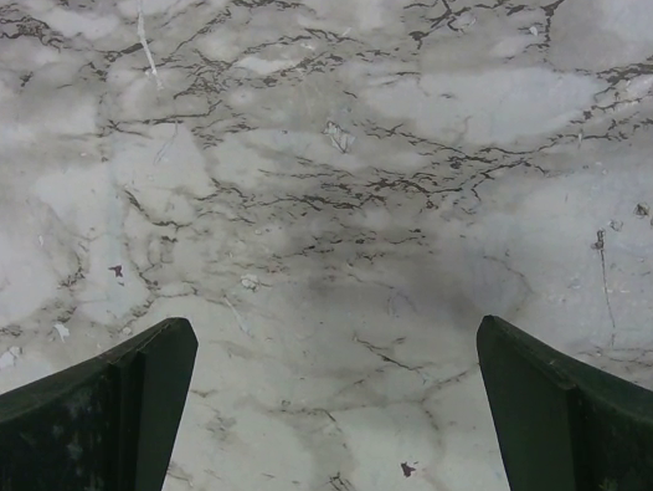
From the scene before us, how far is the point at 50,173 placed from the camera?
0.698ft

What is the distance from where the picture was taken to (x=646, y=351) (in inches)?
6.63

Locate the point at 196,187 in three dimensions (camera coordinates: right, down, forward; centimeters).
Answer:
(-5.1, -2.3, 19.7)

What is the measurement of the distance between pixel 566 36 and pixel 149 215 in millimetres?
168

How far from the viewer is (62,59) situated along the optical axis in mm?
198

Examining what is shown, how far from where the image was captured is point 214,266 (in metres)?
0.204

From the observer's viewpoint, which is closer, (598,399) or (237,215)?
(598,399)

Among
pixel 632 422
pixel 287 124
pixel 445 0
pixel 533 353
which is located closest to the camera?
pixel 632 422

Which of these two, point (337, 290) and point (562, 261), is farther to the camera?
point (337, 290)

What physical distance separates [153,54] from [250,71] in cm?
3.9

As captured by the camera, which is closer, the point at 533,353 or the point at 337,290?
the point at 533,353

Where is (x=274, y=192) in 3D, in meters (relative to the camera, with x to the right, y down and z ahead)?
(-0.020, -0.020, 0.190)

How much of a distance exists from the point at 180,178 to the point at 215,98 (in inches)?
1.36

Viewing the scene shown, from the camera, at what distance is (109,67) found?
0.637ft

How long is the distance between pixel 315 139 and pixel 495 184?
6.7 cm

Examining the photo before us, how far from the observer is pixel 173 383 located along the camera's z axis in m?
0.132

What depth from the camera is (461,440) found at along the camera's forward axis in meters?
0.196

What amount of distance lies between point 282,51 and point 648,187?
5.26 inches

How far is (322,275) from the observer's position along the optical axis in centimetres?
19.3

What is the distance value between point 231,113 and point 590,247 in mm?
139

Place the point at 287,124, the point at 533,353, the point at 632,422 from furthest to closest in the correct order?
the point at 287,124, the point at 533,353, the point at 632,422

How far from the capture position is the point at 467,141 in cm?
16.7

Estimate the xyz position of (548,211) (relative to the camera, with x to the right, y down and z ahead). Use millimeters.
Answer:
(77, -12, 166)
